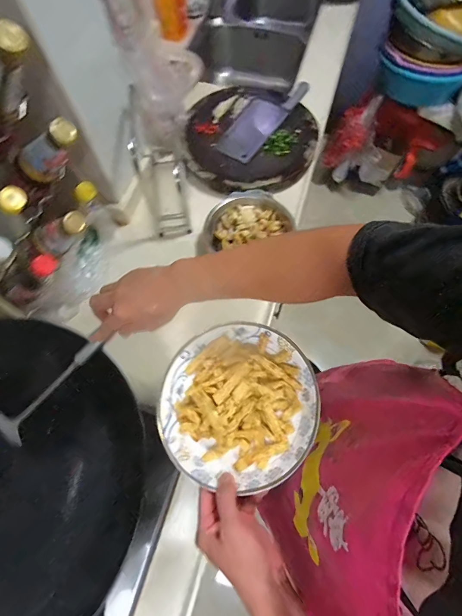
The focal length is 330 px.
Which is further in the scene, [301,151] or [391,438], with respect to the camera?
[301,151]

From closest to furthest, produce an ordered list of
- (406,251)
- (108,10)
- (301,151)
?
(406,251) → (108,10) → (301,151)

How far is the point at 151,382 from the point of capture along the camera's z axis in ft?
2.197

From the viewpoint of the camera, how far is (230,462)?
43.5 centimetres

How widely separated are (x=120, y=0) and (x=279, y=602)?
1002 millimetres

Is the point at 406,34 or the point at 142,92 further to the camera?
the point at 406,34

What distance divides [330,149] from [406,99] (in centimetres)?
35.7

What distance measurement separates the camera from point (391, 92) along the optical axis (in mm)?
1438

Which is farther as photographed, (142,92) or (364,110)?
(364,110)

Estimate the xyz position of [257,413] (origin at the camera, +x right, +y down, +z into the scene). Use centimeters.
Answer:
(3.5, 14.0, 43.9)

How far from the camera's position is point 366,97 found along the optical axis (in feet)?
4.824

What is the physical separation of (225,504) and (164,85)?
2.963 feet

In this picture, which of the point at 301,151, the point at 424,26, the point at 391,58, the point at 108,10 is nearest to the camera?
the point at 108,10

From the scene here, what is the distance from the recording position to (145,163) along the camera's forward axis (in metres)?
0.822

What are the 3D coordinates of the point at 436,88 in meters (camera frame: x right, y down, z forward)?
(0.843, -0.904, 1.361)

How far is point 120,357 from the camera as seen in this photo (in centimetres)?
65.2

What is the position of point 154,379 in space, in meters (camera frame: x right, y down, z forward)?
(-0.155, 0.145, 0.673)

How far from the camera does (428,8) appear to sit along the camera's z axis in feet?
3.841

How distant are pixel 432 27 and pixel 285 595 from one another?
1675 millimetres

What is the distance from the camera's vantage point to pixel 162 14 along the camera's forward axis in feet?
3.578

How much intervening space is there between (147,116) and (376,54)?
3.747ft

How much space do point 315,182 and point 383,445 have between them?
1.797 m

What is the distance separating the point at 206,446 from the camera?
44.6 cm
